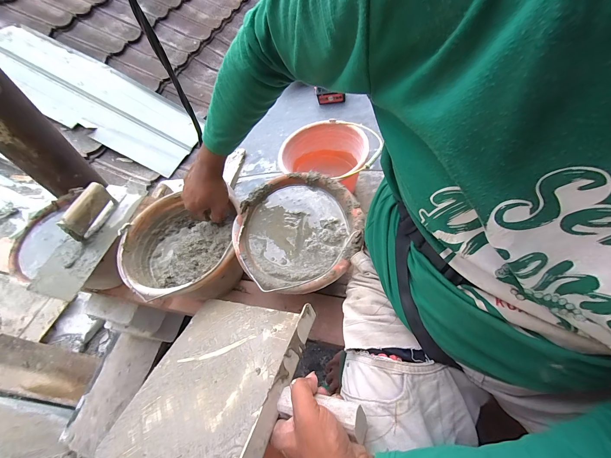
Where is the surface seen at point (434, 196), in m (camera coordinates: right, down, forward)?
(0.105, -0.027, 0.219)

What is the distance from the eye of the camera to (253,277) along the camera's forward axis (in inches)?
17.80

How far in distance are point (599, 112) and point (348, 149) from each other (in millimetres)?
878

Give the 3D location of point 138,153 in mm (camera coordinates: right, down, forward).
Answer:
(-1105, -502, 1774)

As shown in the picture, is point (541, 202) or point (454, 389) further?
point (454, 389)

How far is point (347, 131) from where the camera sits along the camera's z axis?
91.2 cm

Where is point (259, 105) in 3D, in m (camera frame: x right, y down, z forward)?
(-0.071, -0.189, 0.411)

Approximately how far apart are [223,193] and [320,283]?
247 millimetres

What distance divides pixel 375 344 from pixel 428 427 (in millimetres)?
99

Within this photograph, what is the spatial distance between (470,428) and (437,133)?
34.9 cm

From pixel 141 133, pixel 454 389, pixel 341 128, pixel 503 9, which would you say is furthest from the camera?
pixel 141 133

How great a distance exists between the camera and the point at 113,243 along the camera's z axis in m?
0.549

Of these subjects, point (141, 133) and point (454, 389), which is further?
point (141, 133)

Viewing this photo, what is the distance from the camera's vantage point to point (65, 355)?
1.188 meters

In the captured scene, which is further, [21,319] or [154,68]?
[154,68]

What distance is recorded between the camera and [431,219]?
22.7cm

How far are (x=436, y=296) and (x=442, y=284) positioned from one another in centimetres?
1.5

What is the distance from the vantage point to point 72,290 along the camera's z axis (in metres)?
0.504

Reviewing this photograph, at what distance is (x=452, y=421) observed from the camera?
1.019ft

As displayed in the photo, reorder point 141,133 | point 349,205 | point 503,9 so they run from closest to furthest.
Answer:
1. point 503,9
2. point 349,205
3. point 141,133

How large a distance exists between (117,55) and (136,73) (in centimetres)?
18.0

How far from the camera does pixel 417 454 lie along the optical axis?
26.1 cm

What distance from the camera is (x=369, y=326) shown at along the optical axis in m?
0.370
